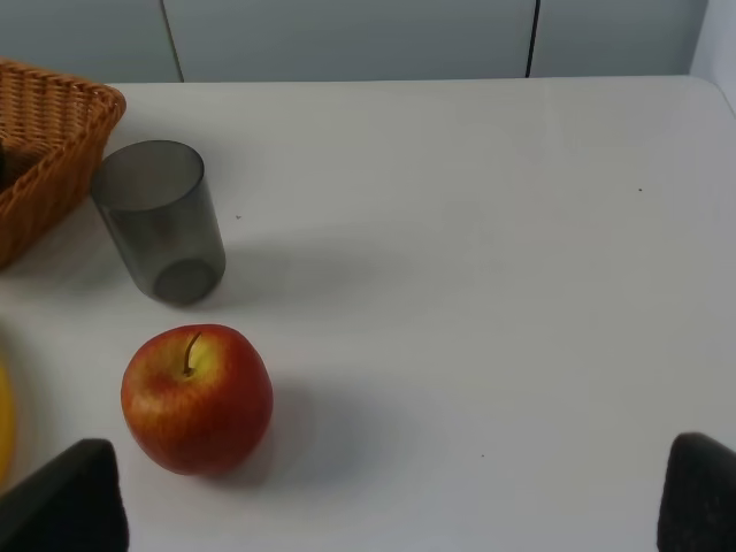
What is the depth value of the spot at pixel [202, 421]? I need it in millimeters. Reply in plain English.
Its depth is about 354 mm.
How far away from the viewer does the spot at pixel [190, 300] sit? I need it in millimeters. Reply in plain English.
Looks like 482 mm.
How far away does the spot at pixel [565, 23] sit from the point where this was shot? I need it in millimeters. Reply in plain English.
697 mm, roughly.
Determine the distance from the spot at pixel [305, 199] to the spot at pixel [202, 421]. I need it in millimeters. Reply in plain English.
I'd say 247 mm.
